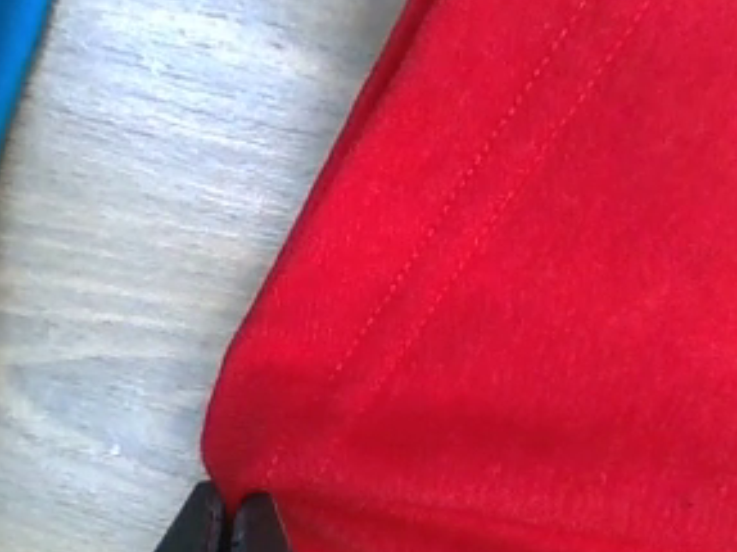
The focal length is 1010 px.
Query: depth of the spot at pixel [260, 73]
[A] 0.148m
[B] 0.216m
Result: A
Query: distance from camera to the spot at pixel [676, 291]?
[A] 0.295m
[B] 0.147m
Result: B
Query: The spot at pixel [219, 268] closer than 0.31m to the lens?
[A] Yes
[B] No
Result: A
